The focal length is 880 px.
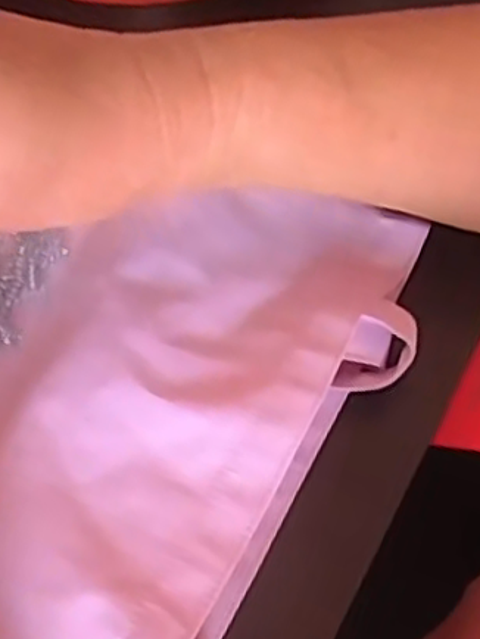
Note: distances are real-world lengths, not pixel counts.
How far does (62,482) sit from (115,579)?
0.037m

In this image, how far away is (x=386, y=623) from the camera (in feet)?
1.842

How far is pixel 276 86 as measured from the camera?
25.0 cm

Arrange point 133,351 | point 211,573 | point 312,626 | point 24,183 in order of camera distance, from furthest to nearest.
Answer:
point 312,626
point 133,351
point 211,573
point 24,183

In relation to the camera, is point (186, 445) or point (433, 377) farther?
point (433, 377)

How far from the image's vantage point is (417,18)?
294mm

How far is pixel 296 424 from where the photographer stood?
28.4 centimetres

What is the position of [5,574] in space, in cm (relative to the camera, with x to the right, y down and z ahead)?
(-7.1, 7.7, 26.1)

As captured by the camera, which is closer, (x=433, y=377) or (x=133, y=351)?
(x=133, y=351)

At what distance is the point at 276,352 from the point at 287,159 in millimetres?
69

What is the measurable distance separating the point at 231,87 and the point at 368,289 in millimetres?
105

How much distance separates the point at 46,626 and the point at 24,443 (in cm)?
5.9

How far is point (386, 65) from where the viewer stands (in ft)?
0.878

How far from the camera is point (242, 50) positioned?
25.4 cm

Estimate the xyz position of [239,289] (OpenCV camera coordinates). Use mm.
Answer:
(-1, -11, 319)

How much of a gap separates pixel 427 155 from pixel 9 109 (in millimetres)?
134

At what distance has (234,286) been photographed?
0.320 meters

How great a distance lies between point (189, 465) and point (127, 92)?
0.117 metres

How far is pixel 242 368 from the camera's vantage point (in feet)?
0.974

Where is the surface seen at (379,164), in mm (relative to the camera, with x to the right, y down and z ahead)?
(43, -48, 278)

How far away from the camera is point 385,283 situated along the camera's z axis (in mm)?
328

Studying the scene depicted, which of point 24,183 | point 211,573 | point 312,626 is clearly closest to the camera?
point 24,183

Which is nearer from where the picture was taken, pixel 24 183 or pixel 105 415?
pixel 24 183
